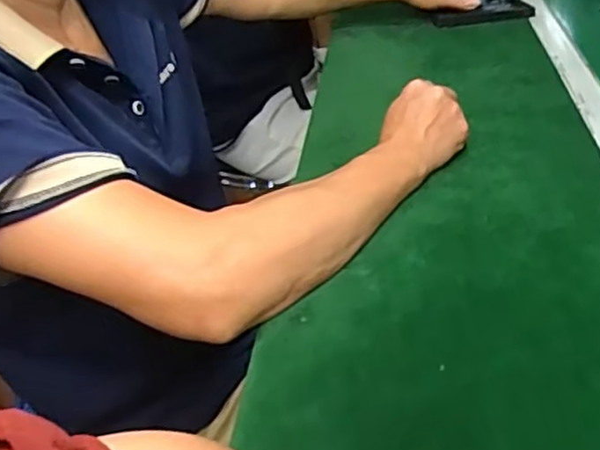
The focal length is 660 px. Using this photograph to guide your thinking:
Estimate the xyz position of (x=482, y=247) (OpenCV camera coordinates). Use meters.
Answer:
(0.145, 0.018, 0.507)

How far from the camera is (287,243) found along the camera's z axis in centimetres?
45.5

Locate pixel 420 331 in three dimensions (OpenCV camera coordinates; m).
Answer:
(0.082, 0.072, 0.436)

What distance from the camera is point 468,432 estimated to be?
1.187 ft

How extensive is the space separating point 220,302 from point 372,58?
552mm

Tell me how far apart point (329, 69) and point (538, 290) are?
0.499 m

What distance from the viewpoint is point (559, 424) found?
0.359 m

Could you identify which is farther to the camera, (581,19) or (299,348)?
(581,19)

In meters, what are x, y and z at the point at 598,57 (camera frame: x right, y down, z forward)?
(0.709, -0.399, 1.476)

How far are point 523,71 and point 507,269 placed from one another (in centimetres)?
41.1

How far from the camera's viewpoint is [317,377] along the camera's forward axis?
0.407 meters

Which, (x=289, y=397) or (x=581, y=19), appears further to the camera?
(x=581, y=19)

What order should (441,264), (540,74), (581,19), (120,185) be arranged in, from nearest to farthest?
(120,185)
(441,264)
(540,74)
(581,19)

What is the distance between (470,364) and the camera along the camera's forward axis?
407 mm

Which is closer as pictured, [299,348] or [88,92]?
[299,348]

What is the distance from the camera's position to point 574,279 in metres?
0.464

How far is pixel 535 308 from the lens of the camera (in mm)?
441

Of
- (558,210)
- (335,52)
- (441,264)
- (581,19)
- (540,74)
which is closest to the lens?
(441,264)

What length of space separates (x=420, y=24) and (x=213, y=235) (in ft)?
2.164

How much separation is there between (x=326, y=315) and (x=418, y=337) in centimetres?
6.8

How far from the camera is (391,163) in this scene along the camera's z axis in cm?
55.2

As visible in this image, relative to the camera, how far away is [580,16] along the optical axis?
1415 mm

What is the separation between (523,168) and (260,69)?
2.589 feet
